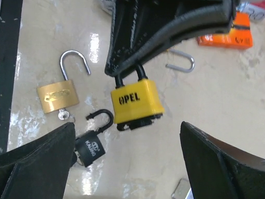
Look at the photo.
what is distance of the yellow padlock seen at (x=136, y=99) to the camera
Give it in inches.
7.4 in.
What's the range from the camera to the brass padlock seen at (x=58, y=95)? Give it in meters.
0.382 m.
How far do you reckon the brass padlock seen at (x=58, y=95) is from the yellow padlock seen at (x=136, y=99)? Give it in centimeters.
24.1 cm.
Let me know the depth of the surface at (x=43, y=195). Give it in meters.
0.093 m.
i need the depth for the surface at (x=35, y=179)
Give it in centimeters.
8.5 cm.
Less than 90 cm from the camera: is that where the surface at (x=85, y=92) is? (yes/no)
Yes.
